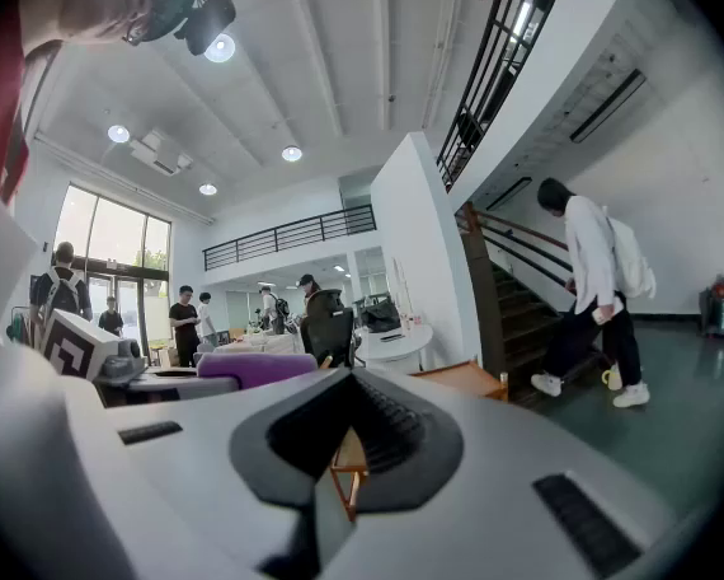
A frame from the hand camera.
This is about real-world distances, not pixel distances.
measured distance the spot at pixel (362, 347) to the spot at pixel (327, 227): 4.45 m
measured distance the spot at pixel (235, 305) to the spot at pixel (517, 182): 7.56 m
measured distance the spot at pixel (516, 211) to the spot at pixel (274, 344): 4.15 m
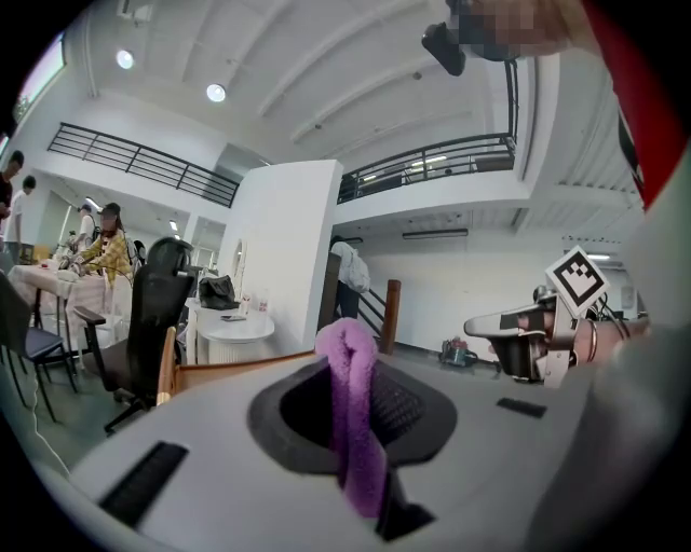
measured distance the spot at pixel (344, 185) to the spot at pixel (211, 336): 3.64 m
measured distance the spot at pixel (396, 290) to the spot at pixel (409, 358): 1.38 m
measured distance the spot at pixel (366, 211) to the spot at pixel (378, 214): 0.25 m
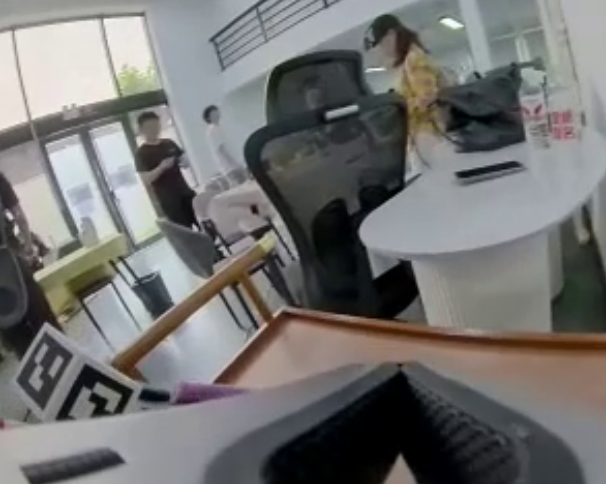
measured distance the spot at pixel (176, 112) to the spot at pixel (563, 319): 5.96 m
measured distance the spot at pixel (478, 166) to the spot at pixel (338, 363): 0.59 m
measured distance the spot at pixel (437, 112) to the spot at pixel (228, 158): 3.19 m
